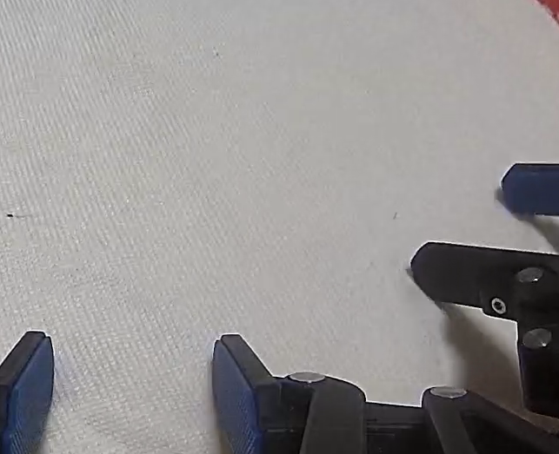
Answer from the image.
1. The vest at pixel <67, 82> — depth?
Options: 21.4 centimeters | 45.4 centimeters
21.4 centimeters
2. Please tell me the depth of the spot at pixel <267, 339> as seen from the camera.
Options: 79.8 centimeters | 18.2 centimeters | 29.8 centimeters | 48.7 centimeters
18.2 centimeters
3. depth of the spot at pixel <314, 194>
Options: 21.6 centimeters | 38.2 centimeters
21.6 centimeters
4. Say which is more distant from the camera: the spot at pixel <3, 297> or the spot at pixel <258, 281>.
Options: the spot at pixel <258, 281> | the spot at pixel <3, 297>
the spot at pixel <258, 281>
